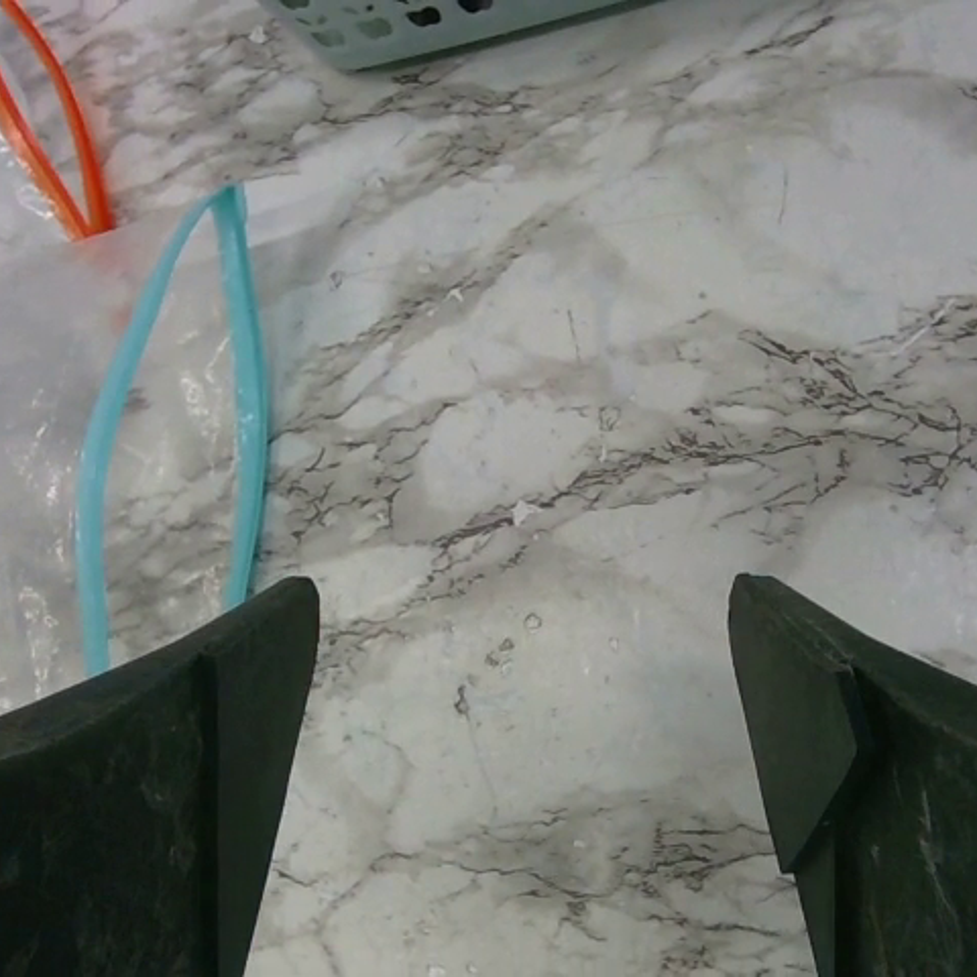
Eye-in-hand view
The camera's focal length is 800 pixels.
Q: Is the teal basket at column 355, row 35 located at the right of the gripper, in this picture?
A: No.
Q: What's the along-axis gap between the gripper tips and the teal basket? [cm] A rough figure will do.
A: 26 cm.
